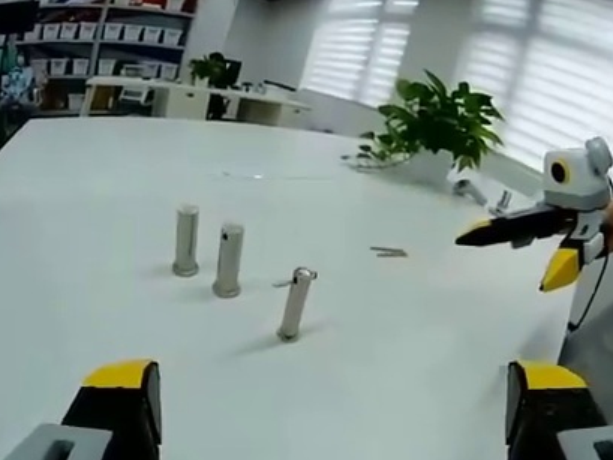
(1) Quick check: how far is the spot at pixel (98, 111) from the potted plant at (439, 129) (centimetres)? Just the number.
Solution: 466.5
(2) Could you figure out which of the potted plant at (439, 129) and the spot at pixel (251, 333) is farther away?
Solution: potted plant at (439, 129)
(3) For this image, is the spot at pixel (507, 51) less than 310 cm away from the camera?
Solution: Yes
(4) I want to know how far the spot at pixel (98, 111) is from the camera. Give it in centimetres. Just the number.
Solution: 366.0
